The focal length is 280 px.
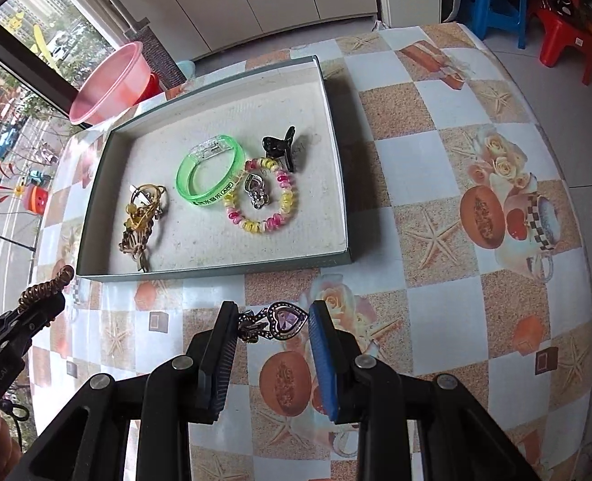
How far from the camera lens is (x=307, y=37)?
3.630 feet

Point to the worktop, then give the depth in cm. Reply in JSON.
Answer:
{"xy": [438, 221], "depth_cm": 20.2}

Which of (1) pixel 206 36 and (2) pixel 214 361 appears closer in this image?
(2) pixel 214 361

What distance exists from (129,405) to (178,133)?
319 mm

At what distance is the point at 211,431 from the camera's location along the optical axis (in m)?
0.19

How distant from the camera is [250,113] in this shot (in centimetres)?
28.1

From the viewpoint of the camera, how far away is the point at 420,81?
0.24m

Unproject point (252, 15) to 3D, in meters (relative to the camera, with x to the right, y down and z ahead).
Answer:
(-0.176, -1.061, 0.983)

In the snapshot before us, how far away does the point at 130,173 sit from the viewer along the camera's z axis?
12.16 inches

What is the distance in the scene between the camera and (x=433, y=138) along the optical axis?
22.0 centimetres

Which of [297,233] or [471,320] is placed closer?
[471,320]

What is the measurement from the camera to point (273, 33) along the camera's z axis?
3.633 feet

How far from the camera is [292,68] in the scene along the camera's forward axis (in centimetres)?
25.7

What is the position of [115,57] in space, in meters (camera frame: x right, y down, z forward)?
(-0.715, -0.755, 0.771)

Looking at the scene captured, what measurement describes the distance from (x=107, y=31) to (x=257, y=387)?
5.100 ft

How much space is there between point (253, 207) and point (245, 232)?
0.077 feet

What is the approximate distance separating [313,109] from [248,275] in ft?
0.58

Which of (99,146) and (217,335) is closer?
(217,335)
